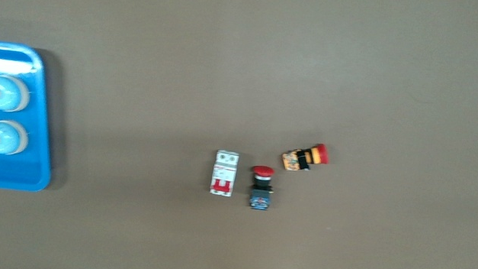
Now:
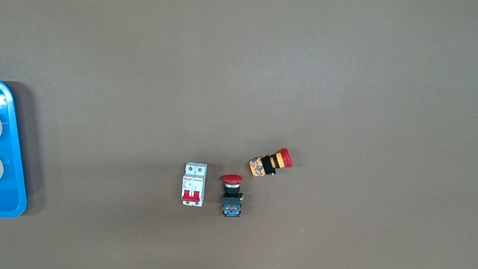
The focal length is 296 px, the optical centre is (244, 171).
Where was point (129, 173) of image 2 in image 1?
[156, 155]
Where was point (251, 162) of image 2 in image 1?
[285, 155]
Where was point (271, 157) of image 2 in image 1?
[306, 151]
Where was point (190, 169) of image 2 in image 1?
[222, 157]
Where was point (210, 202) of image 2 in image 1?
[239, 193]
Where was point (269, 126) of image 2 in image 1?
[307, 119]
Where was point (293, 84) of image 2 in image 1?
[338, 77]
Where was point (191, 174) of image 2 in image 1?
[223, 163]
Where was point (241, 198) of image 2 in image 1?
[270, 191]
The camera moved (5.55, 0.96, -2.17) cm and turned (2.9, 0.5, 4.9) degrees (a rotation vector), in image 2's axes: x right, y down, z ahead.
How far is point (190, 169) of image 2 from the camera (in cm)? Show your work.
Same point in image 1: (222, 157)
Lens distortion: small
Corrected for the turn = (222, 157) rotated by (-2.9, -0.5, -4.9) degrees = (219, 174)
Shift in x = 219 - 190 = 29 px
Pixels from centre = 219 - 244 = -25 px
Depth = (focal length × move right - pixels from centre × move ahead) / shift = (296 × 5.55 - (-25) × (-2.17)) / 29 = (1642.8 - 54.25) / 29 = 1588.55 / 29 = 54.8 cm
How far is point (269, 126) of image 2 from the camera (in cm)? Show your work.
Same point in image 1: (307, 119)
Lens distortion: small
Corrected for the turn = (307, 119) rotated by (-2.9, -0.5, -4.9) degrees = (300, 129)
Shift in x = 300 - 269 = 31 px
Pixels from centre = 300 - 244 = 56 px
Depth = (focal length × move right - pixels from centre × move ahead) / shift = (296 × 5.55 - 56 × (-2.17)) / 31 = (1642.8 - (-121.52)) / 31 = 1764.32 / 31 = 56.9 cm
